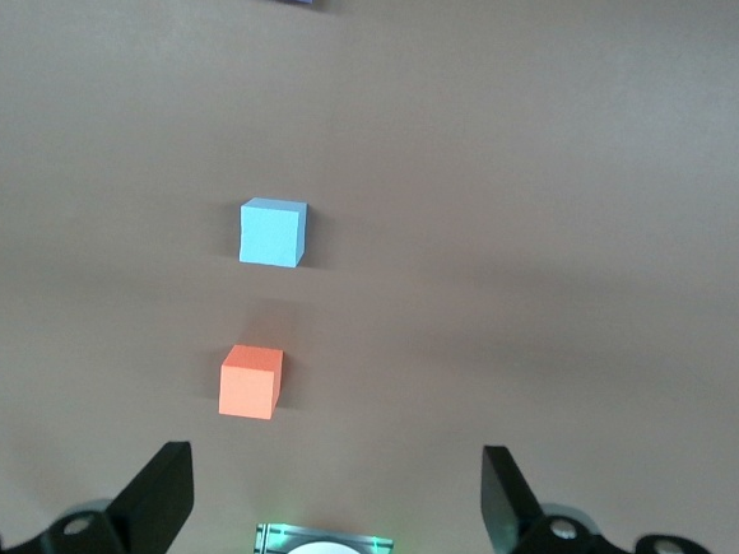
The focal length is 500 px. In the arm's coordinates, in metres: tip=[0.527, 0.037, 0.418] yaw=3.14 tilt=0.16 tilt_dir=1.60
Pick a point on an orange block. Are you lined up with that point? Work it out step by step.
Orange block: at (250, 369)
Where the gripper would land: (358, 230)
Offset right in the picture ≈ -0.126 m
Offset up in the picture ≈ -0.149 m
Picture right, in the arm's axes = (cos(yaw), sin(yaw)) = (cos(3.14), sin(3.14)) = (-1.000, 0.002)
Picture up, in the arm's axes = (-sin(yaw), cos(yaw)) = (-0.002, -1.000)
Move = offset right · picture right + offset up · picture up = -0.126 · (-1.000, 0.002) + (-0.149) · (-0.002, -1.000) = (0.126, 0.149) m
New position = tip + move = (0.527, 0.037) + (0.126, 0.149) = (0.653, 0.186) m
Distance to move = √(0.126² + 0.149²) = 0.195 m
Lined up (within 0.02 m)? 0.195 ≥ 0.02, so no
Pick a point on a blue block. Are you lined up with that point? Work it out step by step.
Blue block: at (273, 224)
Where the gripper would land: (358, 230)
Offset right in the picture ≈ -0.086 m
Offset up in the picture ≈ 0.019 m
Picture right, in the arm's axes = (cos(yaw), sin(yaw)) = (cos(3.14), sin(3.14)) = (-1.000, 0.002)
Picture up, in the arm's axes = (-sin(yaw), cos(yaw)) = (-0.002, -1.000)
Move = offset right · picture right + offset up · picture up = -0.086 · (-1.000, 0.002) + 0.019 · (-0.002, -1.000) = (0.086, -0.019) m
New position = tip + move = (0.527, 0.037) + (0.086, -0.019) = (0.613, 0.018) m
Distance to move = √(0.086² + (-0.019)²) = 0.088 m
Lined up (within 0.02 m)? 0.088 ≥ 0.02, so no
